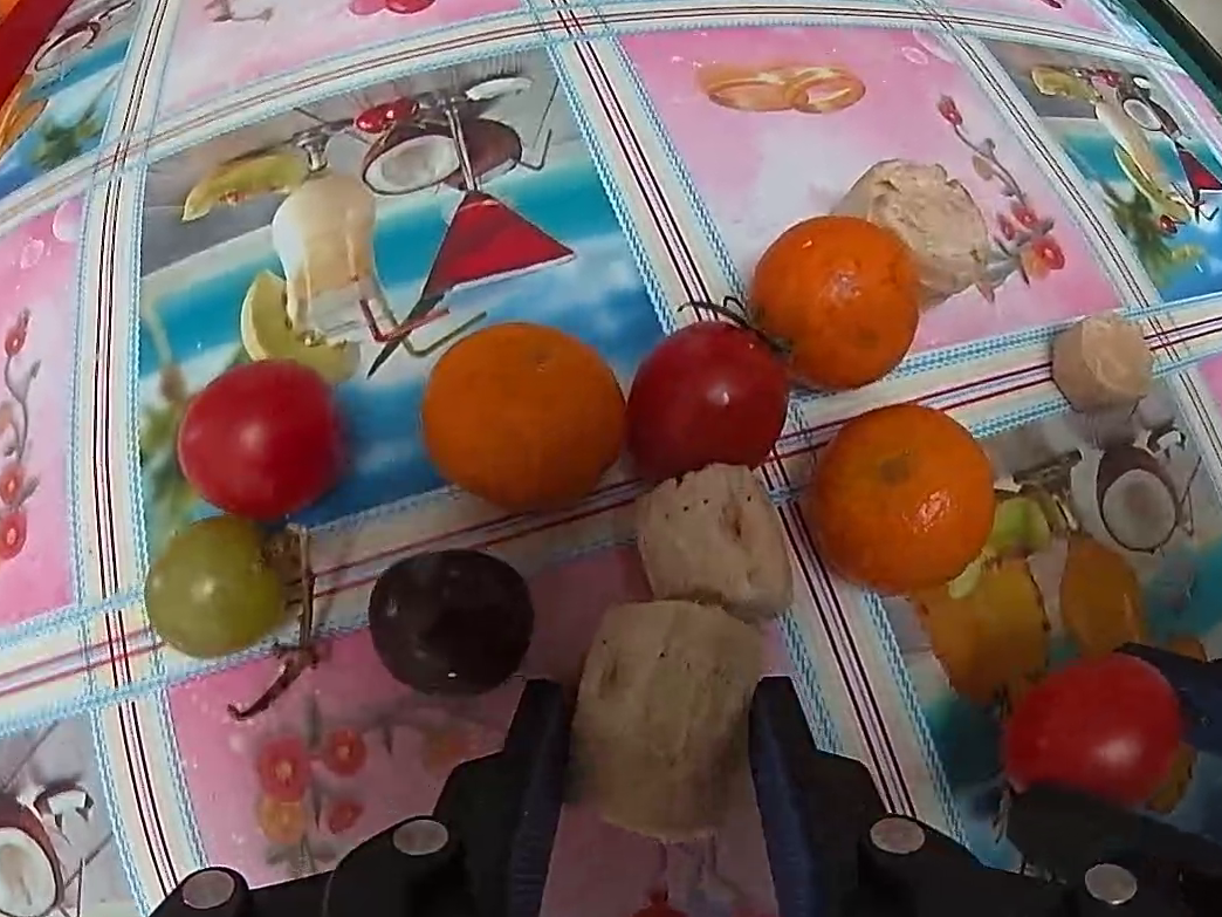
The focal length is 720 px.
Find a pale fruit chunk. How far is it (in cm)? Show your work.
Position in the image: (707, 524)
Edges: (689, 474), (732, 614)
Apparent size = √((732 − 689)² + (614 − 474)²) = 146 px
True size ≈ 2.4 cm
Distance = focal length × true size ÷ apparent size = 720 × 2.4 ÷ 146 = 11.8 cm
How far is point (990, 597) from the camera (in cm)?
14.4
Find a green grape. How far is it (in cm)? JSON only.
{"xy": [213, 587], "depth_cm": 10.6}
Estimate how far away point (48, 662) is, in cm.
11.4
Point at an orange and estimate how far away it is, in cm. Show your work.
Position in the image: (519, 413)
Edges: (433, 370), (614, 461)
Apparent size = √((614 − 433)² + (461 − 370)²) = 203 px
True size ≈ 3.5 cm
Distance = focal length × true size ÷ apparent size = 720 × 3.5 ÷ 203 = 12.4 cm
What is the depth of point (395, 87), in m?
0.169
